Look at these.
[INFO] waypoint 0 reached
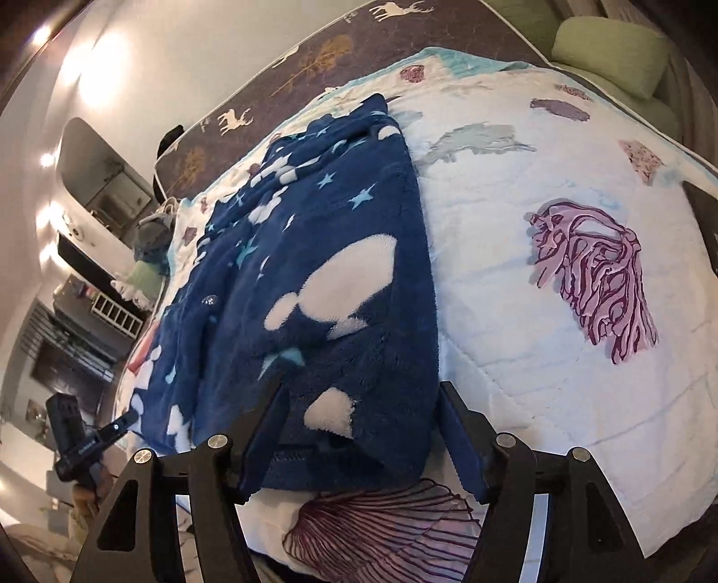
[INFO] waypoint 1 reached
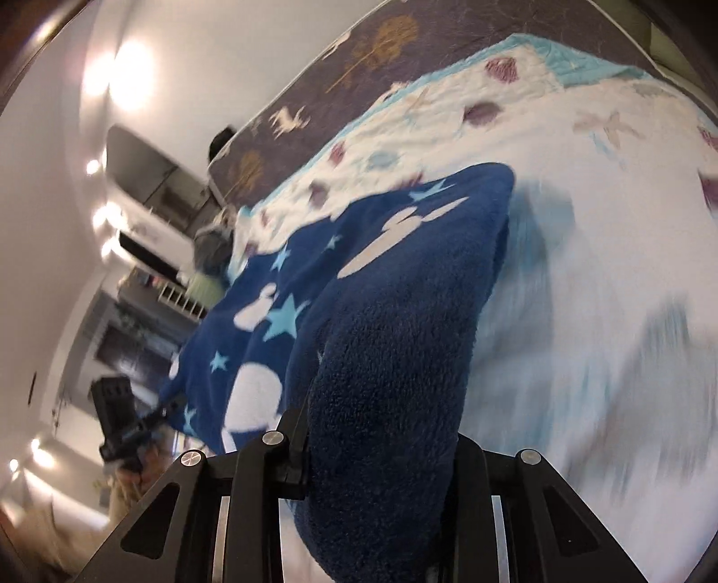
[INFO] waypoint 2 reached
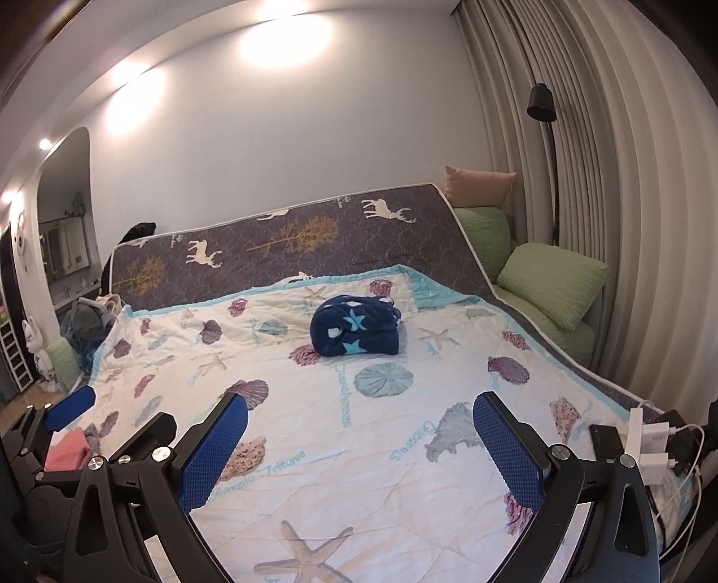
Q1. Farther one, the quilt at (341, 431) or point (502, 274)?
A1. Point (502, 274)

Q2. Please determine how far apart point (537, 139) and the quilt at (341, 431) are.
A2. Approximately 147.7 cm

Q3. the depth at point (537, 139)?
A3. Approximately 94.6 cm

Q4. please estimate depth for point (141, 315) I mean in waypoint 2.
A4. Approximately 103.9 cm

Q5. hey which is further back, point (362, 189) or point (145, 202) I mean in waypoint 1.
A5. Point (145, 202)

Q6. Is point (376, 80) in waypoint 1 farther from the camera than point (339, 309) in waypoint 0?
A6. Yes

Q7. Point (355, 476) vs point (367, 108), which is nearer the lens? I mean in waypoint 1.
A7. Point (355, 476)

